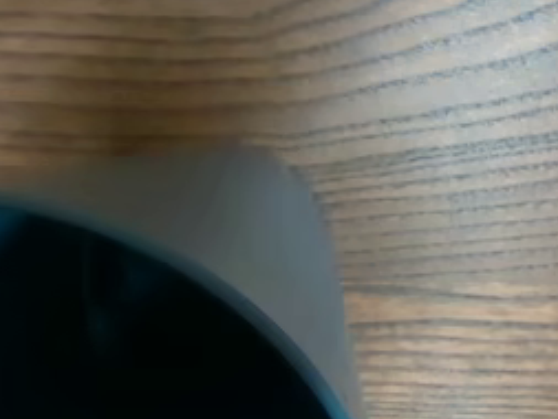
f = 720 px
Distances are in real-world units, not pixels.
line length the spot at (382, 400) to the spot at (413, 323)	30 mm
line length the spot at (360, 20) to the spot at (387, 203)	60 mm
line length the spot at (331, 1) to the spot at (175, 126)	64 mm
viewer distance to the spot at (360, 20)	225 mm
